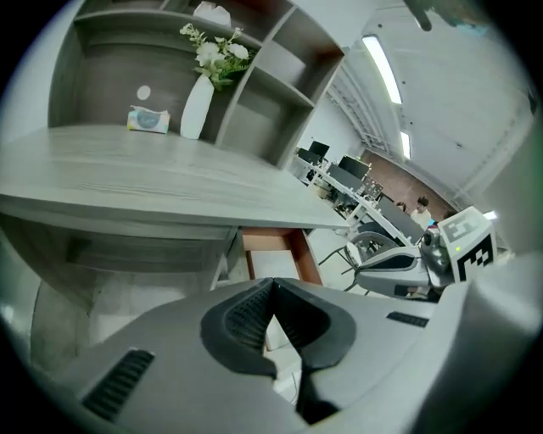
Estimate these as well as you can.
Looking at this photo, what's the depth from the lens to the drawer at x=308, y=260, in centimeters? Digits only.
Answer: 30.1
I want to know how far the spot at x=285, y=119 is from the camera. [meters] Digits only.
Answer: 0.453
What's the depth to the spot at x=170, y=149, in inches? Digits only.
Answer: 7.7
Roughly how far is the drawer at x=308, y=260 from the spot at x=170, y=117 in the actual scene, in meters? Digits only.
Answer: 0.612
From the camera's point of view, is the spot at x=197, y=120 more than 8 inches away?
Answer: yes
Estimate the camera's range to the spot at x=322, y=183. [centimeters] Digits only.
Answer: 253.6
